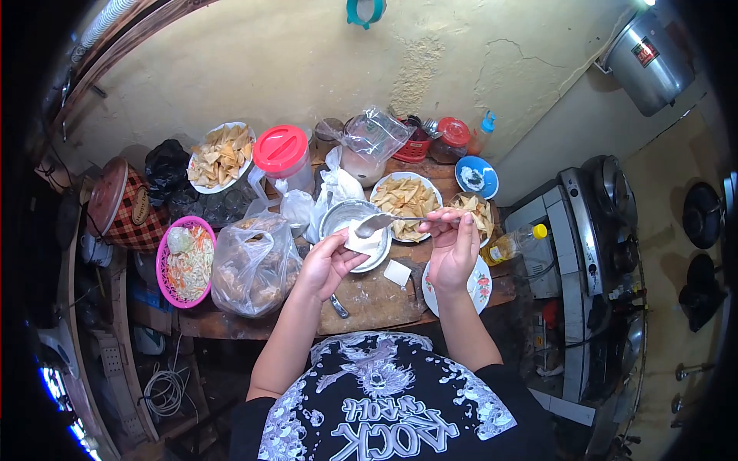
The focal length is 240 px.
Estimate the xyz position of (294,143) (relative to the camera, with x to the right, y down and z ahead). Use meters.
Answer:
(-0.186, -0.197, 0.477)

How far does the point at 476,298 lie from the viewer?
621mm

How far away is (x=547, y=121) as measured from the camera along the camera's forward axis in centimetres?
64.9

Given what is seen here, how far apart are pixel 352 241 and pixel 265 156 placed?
0.921ft

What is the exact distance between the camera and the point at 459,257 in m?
0.286

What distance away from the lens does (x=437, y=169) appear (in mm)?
758

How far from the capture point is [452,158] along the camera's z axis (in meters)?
0.715

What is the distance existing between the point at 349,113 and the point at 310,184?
23.9cm

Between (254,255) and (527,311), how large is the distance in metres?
1.827

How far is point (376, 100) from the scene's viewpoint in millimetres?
584

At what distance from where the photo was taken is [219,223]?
637 mm

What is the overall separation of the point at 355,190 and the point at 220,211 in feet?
1.412

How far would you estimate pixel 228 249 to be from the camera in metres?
0.462

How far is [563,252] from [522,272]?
509mm

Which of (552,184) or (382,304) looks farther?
(552,184)

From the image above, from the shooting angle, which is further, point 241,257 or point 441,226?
point 241,257

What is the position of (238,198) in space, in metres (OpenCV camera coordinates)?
(-0.396, -0.094, 0.582)

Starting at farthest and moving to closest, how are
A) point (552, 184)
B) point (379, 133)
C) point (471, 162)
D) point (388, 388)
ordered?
point (552, 184) > point (471, 162) > point (379, 133) > point (388, 388)

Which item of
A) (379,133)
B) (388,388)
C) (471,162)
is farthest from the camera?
(471,162)

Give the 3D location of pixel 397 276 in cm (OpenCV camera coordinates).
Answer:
(4.8, 11.9, 62.1)

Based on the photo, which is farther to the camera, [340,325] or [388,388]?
[340,325]

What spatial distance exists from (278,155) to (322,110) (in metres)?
0.240

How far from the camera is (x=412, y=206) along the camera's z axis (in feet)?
2.100
